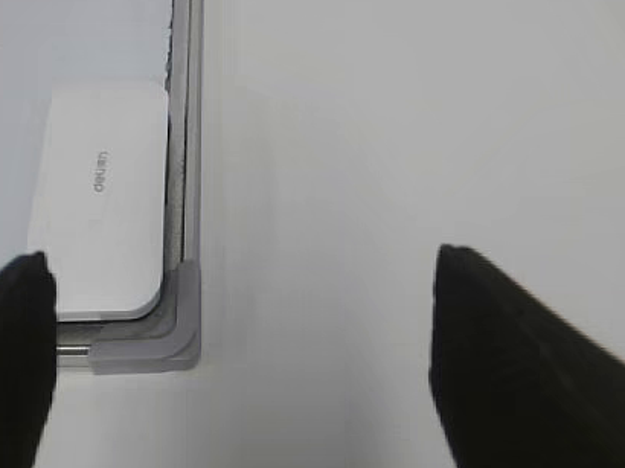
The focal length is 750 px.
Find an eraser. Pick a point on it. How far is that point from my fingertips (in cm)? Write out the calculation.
Where the fingertips would meet: pixel (243, 301), depth ≈ 12.1 cm
Eraser: pixel (102, 195), depth ≈ 35.1 cm
Forward = object depth - fingertip depth = 35.1 - 12.1 = 23.0 cm
Right of the fingertips ≈ -6.8 cm
Down from the fingertips ≈ -0.1 cm
Total distance = √(forward² + right² + down²) = √(23.0² + (-6.8)² + (-0.1)²) = 24.0 cm
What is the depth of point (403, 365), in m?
0.342
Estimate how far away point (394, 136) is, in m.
0.420
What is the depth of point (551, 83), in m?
0.448
